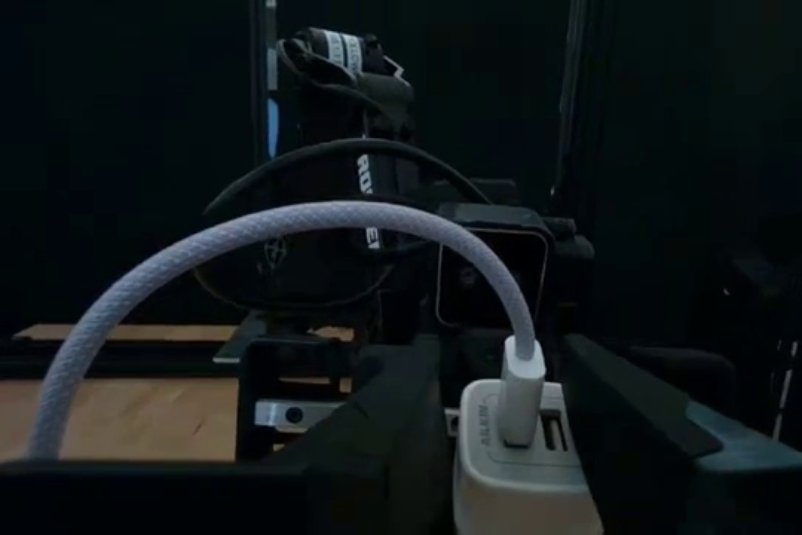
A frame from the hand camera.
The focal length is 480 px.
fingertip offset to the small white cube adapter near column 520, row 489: Right by 0.003 metres; down by 0.015 metres; back by 0.024 metres.
